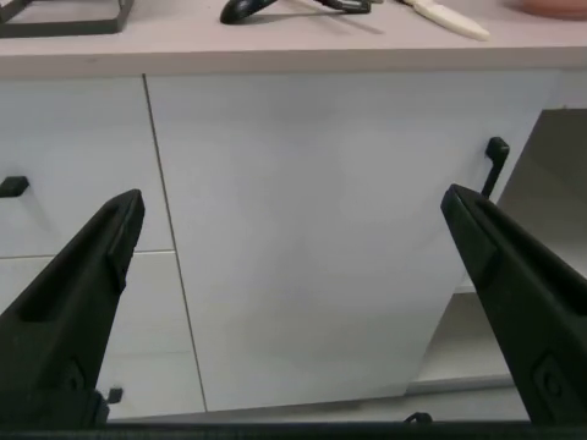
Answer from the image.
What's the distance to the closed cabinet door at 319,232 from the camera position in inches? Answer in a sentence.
The closed cabinet door at 319,232 appears at a camera distance of 19.2 inches.
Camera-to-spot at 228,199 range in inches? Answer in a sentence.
The scene depth at the spot at 228,199 is 17.2 inches.
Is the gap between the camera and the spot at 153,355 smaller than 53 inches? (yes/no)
yes
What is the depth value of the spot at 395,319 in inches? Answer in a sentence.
The scene depth at the spot at 395,319 is 24.6 inches.
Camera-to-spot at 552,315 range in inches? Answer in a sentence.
The spot at 552,315 appears at a camera distance of 3.3 inches.
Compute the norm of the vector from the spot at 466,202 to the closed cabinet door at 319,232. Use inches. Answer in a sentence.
In the real scene, the spot at 466,202 and the closed cabinet door at 319,232 are separated by 14.4 inches, point to point.
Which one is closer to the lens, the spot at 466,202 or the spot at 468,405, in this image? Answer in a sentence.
Between the spot at 466,202 and the spot at 468,405, the one that comes first in depth is the spot at 466,202.
